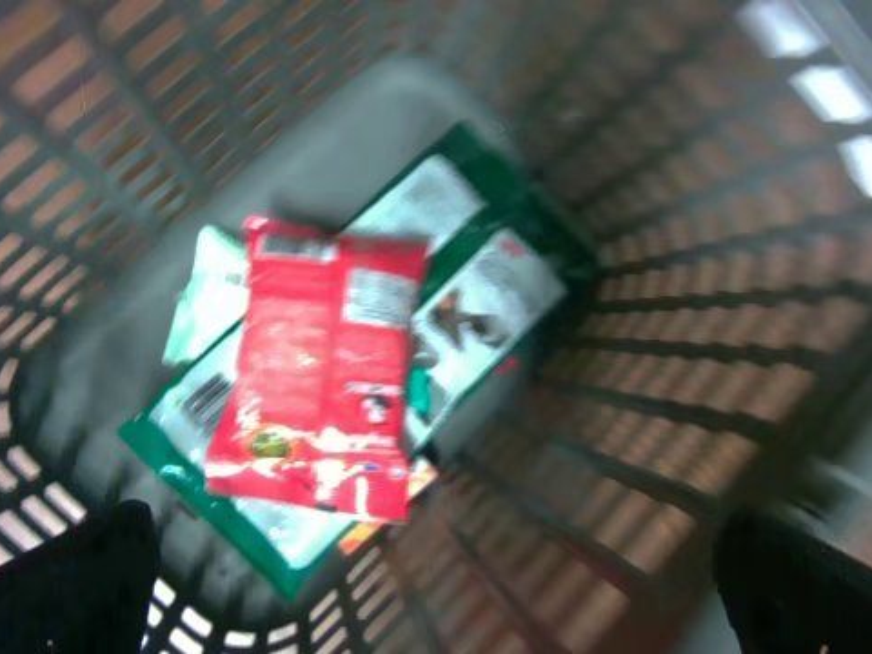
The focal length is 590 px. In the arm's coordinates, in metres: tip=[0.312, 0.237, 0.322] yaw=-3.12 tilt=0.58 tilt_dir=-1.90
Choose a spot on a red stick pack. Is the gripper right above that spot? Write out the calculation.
Red stick pack: at (304, 447)
Spot straight below the gripper: (336, 424)
Error right in the image ≈ -0.017 m
Error up in the image ≈ -0.013 m
Image right, in the arm's axes = (cos(yaw), sin(yaw)) = (cos(-3.12), sin(-3.12)) = (-1.000, -0.022)
Image up, in the arm's axes = (-sin(yaw), cos(yaw)) = (0.022, -1.000)
Move = error right × image right + error up × image up = -0.017 × (-1.000, -0.022) + (-0.013) × (0.022, -1.000) = (0.017, 0.013) m
New position = tip + move = (0.312, 0.237) + (0.017, 0.013) = (0.329, 0.250) m
Distance to move = √(0.017² + 0.013²) = 0.021 m
Lined up (within 0.02 m)? 0.021 ≥ 0.02, so no
